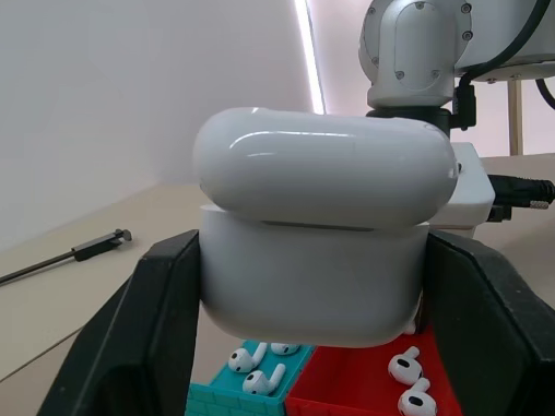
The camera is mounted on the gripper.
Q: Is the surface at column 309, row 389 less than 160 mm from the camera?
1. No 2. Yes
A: 1
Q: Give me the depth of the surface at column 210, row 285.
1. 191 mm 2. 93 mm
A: 2
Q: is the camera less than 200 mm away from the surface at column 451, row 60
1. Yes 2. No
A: 2
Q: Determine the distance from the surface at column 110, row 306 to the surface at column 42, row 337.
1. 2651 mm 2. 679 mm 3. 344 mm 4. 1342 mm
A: 3
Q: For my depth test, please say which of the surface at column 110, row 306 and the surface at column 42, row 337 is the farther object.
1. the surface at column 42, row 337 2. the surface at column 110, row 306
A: 1
